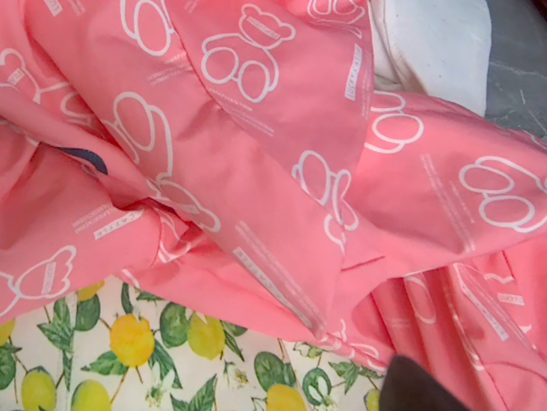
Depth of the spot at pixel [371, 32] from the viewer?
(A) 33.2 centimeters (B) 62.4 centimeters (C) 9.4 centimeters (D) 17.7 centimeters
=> A
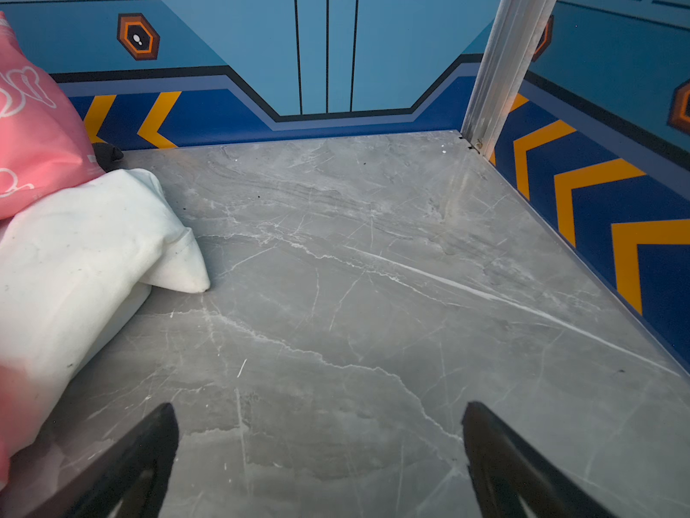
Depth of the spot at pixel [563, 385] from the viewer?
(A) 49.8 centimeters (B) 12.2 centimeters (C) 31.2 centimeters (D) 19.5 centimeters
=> D
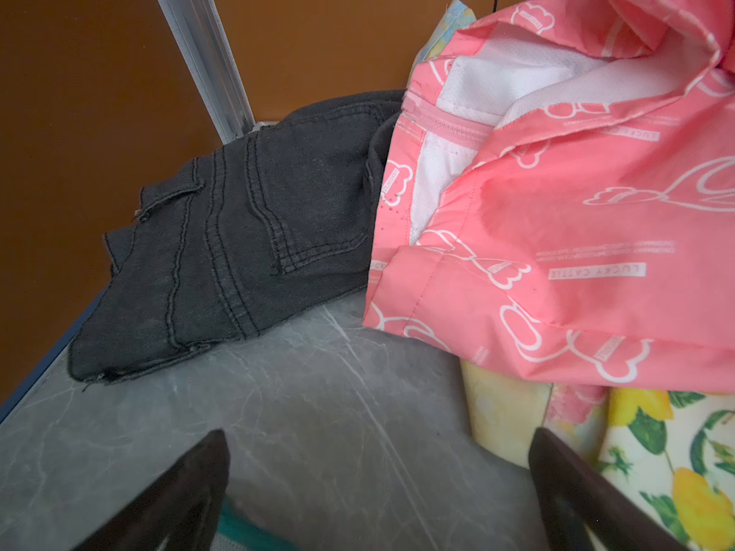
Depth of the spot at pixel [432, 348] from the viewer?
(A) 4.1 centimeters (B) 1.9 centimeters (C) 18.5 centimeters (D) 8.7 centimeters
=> C
